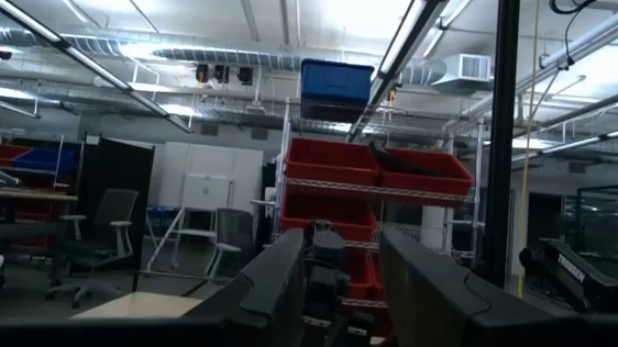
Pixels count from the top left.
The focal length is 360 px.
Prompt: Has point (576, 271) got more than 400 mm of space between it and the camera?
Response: yes

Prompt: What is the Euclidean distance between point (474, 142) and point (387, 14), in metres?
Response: about 1.778 m

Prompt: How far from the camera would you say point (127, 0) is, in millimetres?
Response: about 3105 mm

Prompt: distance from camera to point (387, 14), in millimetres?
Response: about 3103 mm

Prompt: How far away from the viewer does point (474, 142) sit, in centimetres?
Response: about 396.3 cm

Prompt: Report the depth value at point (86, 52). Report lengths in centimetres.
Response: about 359.2 cm

